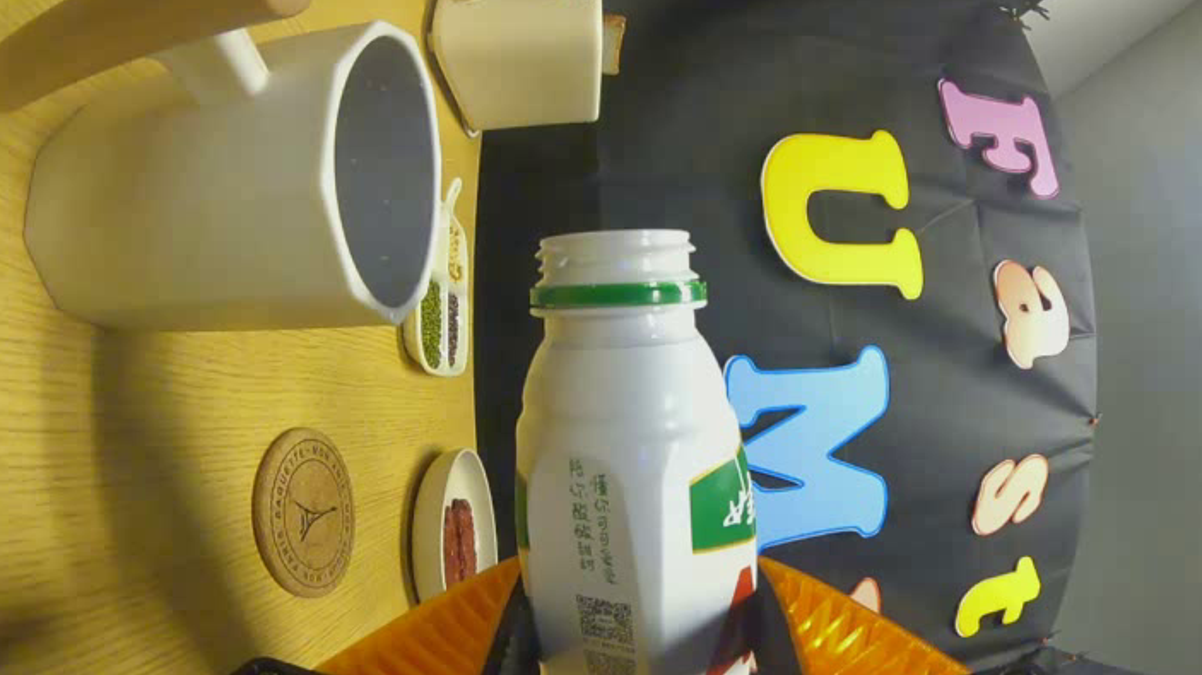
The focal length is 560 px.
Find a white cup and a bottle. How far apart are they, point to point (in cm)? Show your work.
White cup: pixel (231, 214), depth ≈ 8.3 cm
Bottle: pixel (633, 479), depth ≈ 9.8 cm
Gap across the image ≈ 9.5 cm
Depth gap = 9.8 - 8.3 = 1.5 cm
Total distance = √(gap across the image² + depth gap²) = √(9.5² + 1.5²) = 9.6 cm
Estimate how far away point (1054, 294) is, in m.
0.855
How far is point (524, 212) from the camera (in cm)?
75.8
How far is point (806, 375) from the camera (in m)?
0.808
